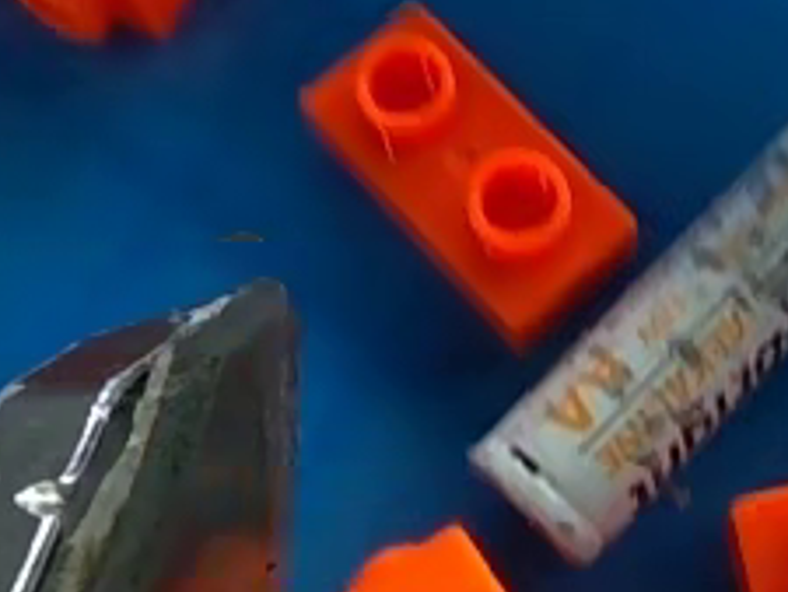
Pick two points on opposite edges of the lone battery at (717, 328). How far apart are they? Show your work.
Real size: about 1.4 cm
Edge pixels: (653, 266), (764, 373)
Apparent size = sqrt((764 - 653)^2 + (373 - 266)^2) = 154 px
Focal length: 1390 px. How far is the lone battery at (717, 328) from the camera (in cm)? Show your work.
Distance from the camera = focal length * real size / apparent size = 1390 * 1.4 / 154 = 12.6 cm
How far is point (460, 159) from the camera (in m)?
0.129
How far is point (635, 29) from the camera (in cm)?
13.9
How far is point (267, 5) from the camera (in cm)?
14.2
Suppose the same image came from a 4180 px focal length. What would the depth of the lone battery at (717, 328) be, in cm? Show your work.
Distance from the camera = focal length * real size / apparent size = 4180 * 1.4 / 154 = 38.0 cm
